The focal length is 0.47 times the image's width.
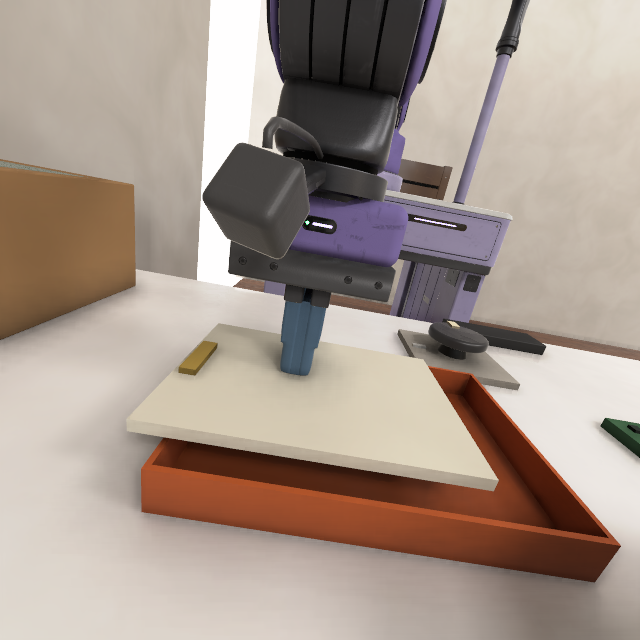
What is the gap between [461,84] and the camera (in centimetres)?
283.8

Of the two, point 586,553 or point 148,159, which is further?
point 148,159

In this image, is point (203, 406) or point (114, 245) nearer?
point (203, 406)

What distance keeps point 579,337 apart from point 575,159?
1.907m

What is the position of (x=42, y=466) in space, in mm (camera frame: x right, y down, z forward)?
(-139, 74, 159)

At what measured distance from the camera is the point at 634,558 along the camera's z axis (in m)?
0.170

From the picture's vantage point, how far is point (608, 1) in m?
2.619

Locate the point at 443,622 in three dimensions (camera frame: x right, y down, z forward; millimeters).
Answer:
(50, 121, 127)

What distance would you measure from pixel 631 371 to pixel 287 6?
0.624 m

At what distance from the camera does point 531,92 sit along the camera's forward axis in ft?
9.330

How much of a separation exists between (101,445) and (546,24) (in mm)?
4136

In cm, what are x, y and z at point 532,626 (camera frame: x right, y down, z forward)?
(8.8, 12.7, 13.1)

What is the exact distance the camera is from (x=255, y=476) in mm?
172

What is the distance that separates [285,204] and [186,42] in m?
1.733

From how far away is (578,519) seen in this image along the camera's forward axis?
164mm

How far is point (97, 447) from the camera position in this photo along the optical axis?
0.574 feet

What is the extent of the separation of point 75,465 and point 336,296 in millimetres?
3341

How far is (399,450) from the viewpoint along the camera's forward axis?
0.527ft

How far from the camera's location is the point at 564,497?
6.88 inches

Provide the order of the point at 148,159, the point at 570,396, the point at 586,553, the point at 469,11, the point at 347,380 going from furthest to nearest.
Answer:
the point at 469,11 > the point at 148,159 > the point at 570,396 > the point at 347,380 > the point at 586,553

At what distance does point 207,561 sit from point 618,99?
4.381 m

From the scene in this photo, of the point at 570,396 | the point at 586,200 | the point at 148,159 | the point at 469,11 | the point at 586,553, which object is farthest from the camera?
the point at 586,200

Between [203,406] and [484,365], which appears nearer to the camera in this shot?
[203,406]
